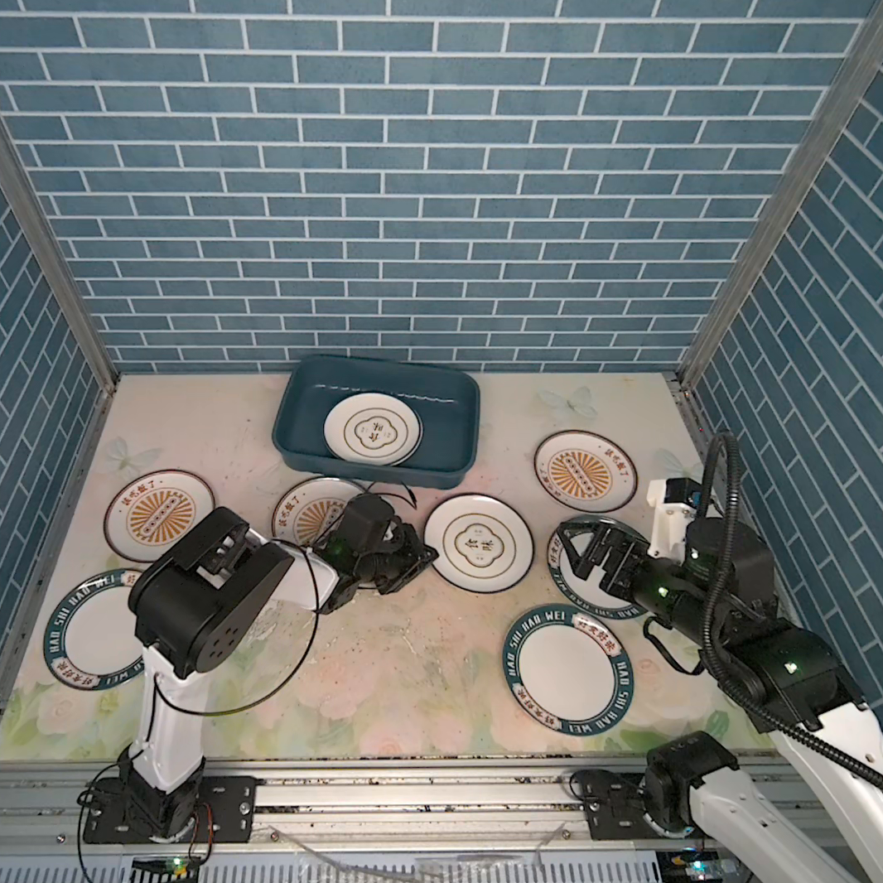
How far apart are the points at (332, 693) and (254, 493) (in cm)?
36.9
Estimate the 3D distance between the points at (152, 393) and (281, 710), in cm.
69.5
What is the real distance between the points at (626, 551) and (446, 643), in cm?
35.5
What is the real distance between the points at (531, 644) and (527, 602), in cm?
6.6
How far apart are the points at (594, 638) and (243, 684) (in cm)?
50.8
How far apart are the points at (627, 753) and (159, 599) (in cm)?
65.0
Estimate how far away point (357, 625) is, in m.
0.912
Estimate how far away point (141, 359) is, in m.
1.264
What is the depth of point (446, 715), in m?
0.830
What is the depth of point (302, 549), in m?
0.709
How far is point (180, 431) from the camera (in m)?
1.169
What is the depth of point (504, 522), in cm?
101.7
